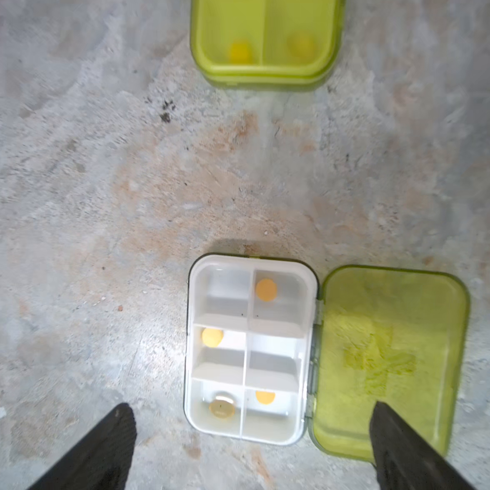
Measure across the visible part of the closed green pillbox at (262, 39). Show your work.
True span ≈ 7.1 cm
Edge pixels: (190, 39), (341, 39)
Span in pixels = 341 − 190 = 151 px
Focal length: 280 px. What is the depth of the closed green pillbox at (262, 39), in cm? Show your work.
Depth = focal length × true span ÷ span in pixels = 280 × 7.1 ÷ 151 = 13.2 cm
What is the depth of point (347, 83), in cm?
14.5
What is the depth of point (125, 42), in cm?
15.8
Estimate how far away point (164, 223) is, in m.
0.166
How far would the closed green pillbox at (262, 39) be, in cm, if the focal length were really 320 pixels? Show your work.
Depth = focal length × true span ÷ span in pixels = 320 × 7.1 ÷ 151 = 15.0 cm
